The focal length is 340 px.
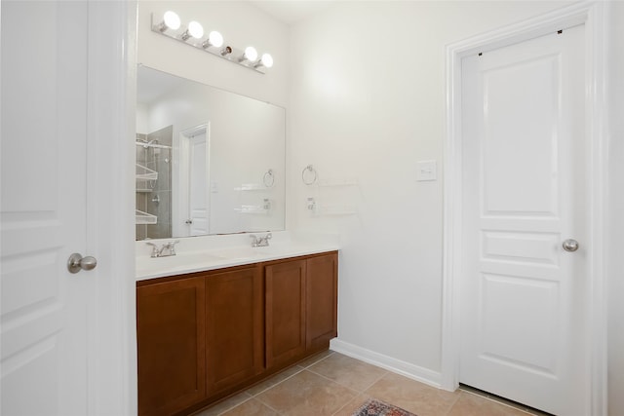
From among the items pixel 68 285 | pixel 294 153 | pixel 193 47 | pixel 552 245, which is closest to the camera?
pixel 68 285

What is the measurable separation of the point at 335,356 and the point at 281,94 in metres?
2.13

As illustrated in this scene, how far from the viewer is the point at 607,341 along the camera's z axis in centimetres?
159

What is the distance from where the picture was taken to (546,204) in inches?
70.8

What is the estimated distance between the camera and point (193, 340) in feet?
5.56

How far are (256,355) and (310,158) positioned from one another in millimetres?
1521

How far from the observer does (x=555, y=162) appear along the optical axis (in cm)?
178

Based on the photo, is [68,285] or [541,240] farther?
[541,240]

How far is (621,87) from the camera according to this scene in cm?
155

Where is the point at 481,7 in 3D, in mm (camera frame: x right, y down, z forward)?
(962, -1142, 1934)

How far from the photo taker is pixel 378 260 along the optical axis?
2.37 metres

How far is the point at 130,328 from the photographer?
122 cm

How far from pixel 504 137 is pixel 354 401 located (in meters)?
1.72

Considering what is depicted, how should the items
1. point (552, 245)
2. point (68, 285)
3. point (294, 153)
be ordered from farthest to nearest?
point (294, 153)
point (552, 245)
point (68, 285)

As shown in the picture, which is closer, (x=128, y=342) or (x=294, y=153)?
(x=128, y=342)

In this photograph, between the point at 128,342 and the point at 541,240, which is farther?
the point at 541,240

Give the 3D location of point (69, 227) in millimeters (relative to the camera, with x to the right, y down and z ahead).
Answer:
(-758, 61, 1063)

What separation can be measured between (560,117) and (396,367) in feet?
5.82

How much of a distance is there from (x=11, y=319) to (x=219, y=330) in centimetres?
105

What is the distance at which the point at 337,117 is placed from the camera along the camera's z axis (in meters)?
2.60

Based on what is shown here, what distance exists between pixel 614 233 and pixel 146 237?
2.45m

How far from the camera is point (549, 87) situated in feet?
5.88

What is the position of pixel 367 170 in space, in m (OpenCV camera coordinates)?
(0.39, -0.26, 2.42)
